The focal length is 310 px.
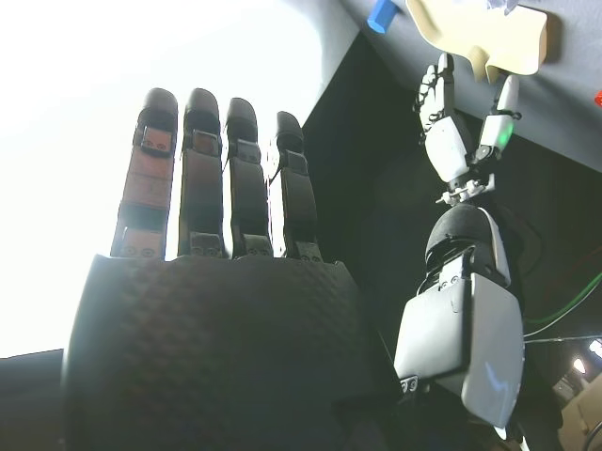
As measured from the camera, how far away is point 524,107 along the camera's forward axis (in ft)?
1.79

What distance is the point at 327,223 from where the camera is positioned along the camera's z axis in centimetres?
78.4

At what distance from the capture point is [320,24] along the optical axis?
57.4 centimetres

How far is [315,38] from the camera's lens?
584 millimetres
